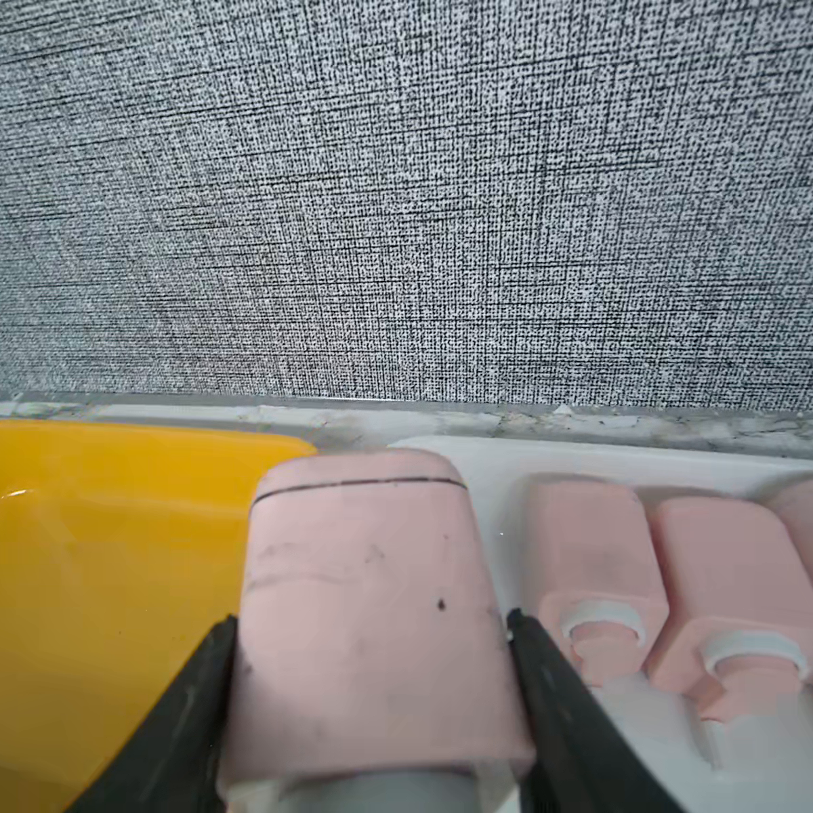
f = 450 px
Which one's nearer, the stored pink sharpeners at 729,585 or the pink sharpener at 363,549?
the pink sharpener
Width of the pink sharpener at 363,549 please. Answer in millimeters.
47 millimeters
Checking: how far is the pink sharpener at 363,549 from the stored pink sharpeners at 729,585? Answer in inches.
8.0 inches
